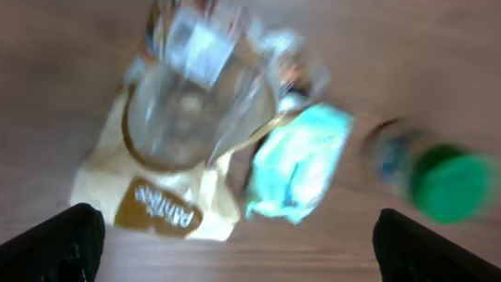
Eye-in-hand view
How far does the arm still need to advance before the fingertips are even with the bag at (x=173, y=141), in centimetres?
14.6cm
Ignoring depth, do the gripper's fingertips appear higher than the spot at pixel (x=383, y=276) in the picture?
yes
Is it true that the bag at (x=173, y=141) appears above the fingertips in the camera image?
yes
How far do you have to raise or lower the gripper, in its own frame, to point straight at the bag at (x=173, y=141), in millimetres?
59mm down
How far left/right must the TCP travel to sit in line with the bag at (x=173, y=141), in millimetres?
52mm left
